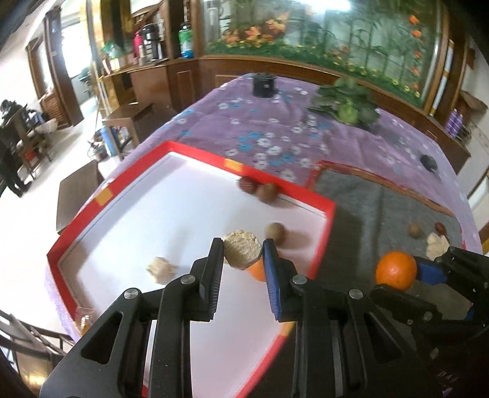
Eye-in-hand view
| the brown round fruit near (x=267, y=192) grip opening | 25 millimetres |
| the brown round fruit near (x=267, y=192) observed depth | 213 millimetres |
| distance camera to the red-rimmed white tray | 229 millimetres |
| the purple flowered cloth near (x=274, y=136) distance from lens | 332 millimetres |
